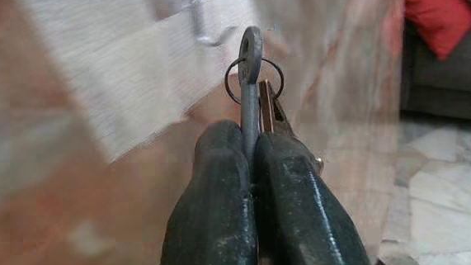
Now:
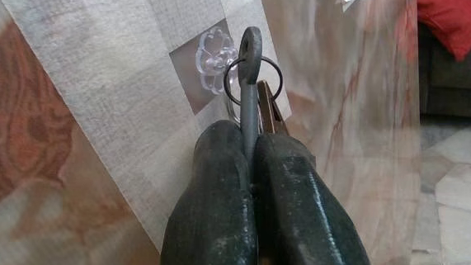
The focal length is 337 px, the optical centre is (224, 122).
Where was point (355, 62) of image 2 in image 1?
[335, 29]
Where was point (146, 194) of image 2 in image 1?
[99, 95]
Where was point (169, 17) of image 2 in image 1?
out of view
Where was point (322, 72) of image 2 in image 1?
[300, 28]
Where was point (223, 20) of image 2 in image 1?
out of view
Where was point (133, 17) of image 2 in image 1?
out of view
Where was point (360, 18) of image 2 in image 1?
out of view
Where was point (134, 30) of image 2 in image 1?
out of view
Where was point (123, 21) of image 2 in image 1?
out of view
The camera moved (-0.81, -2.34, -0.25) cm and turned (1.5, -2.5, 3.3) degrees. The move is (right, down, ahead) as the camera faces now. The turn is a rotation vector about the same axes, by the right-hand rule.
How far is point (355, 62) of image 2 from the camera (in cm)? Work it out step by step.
Match in image 1: (335, 29)
Lens distortion: small
Corrected for the turn = (335, 29) rotated by (-1.5, 2.5, -3.3) degrees = (345, 30)
Shift in y = 30 - 62 = -32 px
Pixels from centre = 30 - 122 = -92 px
Depth = (focal length * move down - pixels from centre * move ahead) / shift = (337 * (-2.34) - (-92) * (-0.25)) / (-32) = (-788.58 - 23) / (-32) = -811.58 / (-32) = 25.4 cm
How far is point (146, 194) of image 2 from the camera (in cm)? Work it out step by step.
Match in image 1: (99, 95)
Lens distortion: small
Corrected for the turn = (99, 95) rotated by (-1.5, 2.5, -3.3) degrees = (115, 111)
Shift in y = 111 - 194 = -83 px
Pixels from centre = 111 - 122 = -11 px
Depth = (focal length * move down - pixels from centre * move ahead) / shift = (337 * (-2.34) - (-11) * (-0.25)) / (-83) = (-788.58 - 2.75) / (-83) = -791.33 / (-83) = 9.5 cm
